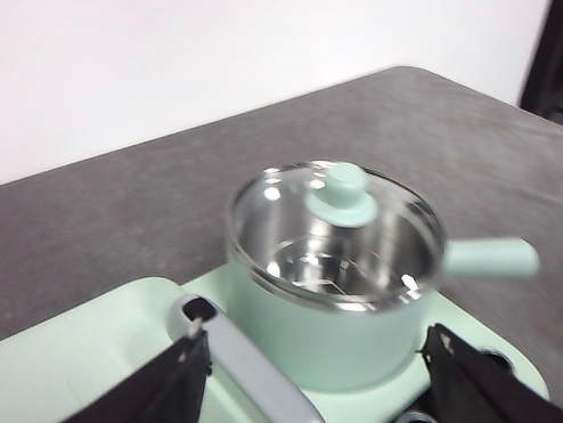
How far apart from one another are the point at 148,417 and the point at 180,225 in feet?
1.65

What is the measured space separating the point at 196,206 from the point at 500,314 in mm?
352

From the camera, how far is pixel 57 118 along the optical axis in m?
0.63

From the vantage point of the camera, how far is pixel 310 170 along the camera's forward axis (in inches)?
16.63

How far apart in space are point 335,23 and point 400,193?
1.772 ft

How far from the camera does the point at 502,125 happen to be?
2.757 feet

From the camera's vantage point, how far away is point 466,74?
1.23 m

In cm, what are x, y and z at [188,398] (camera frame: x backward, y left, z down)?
(-10.8, 1.9, 3.8)

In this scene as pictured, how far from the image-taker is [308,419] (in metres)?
0.27

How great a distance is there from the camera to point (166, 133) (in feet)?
2.44

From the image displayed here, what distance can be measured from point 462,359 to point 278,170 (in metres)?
0.32

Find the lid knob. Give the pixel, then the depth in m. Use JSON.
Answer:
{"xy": [342, 193], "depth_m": 0.343}

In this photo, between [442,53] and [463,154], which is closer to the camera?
[463,154]

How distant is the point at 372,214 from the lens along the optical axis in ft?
1.16

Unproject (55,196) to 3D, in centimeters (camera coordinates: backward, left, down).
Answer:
(-60.9, 25.5, -1.7)

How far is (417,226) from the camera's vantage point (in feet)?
1.28

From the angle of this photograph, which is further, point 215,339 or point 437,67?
point 437,67

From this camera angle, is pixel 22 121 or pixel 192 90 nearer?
pixel 22 121
